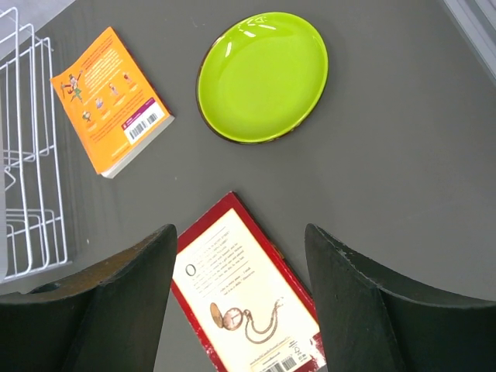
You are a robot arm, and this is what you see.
xyz of the red book relative to the camera, in m, axes x right, y down, z forward.
Answer:
(0.001, 0.128, 0.320)
